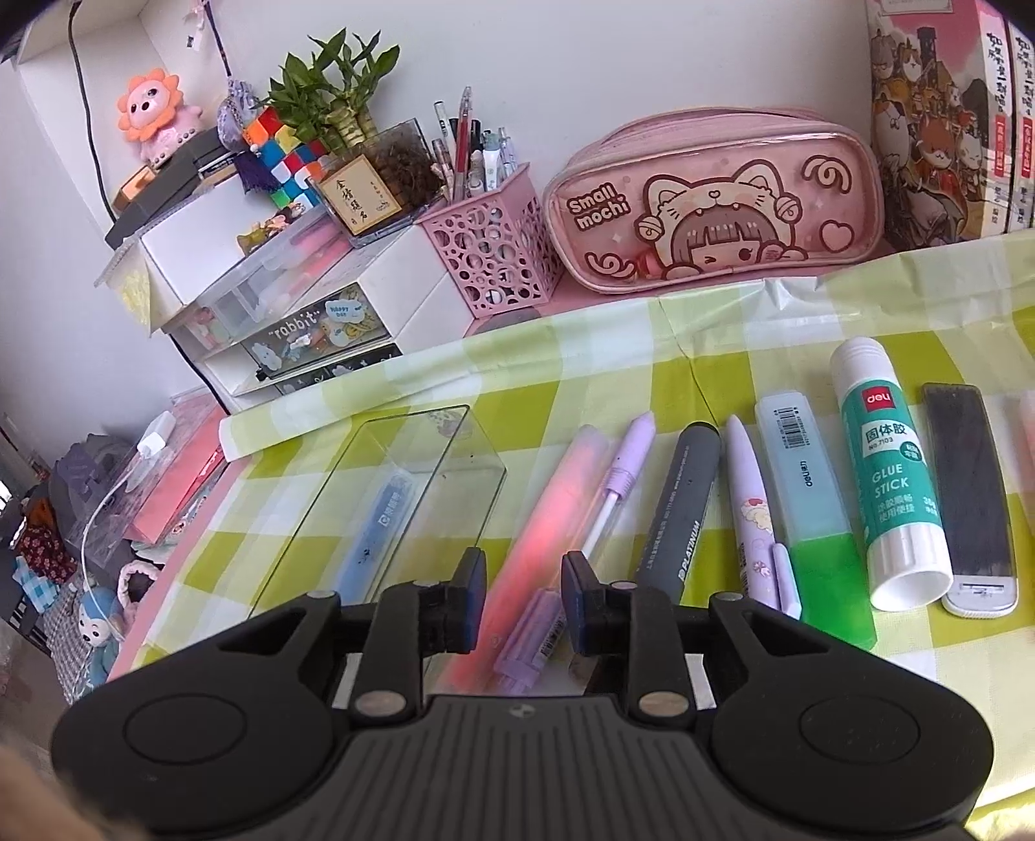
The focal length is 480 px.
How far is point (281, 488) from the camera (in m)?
0.34
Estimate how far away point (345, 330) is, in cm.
31.2
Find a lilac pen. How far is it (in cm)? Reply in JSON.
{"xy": [621, 472], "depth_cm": 20.3}
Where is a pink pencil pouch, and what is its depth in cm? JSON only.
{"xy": [711, 207], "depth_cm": 25.0}
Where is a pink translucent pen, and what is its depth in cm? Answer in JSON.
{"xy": [550, 511], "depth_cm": 20.0}
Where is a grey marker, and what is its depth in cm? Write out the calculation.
Pixel: (679, 511)
Opposite edges: (658, 503), (705, 518)
Span in the image = sqrt((705 - 658)**2 + (518 - 503)**2) = 49 px
True span ~ 1.8 cm
Distance from the camera = focal length * true span / span in the image = 480 * 1.8 / 49 = 17.6 cm
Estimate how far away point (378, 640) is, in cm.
7.1
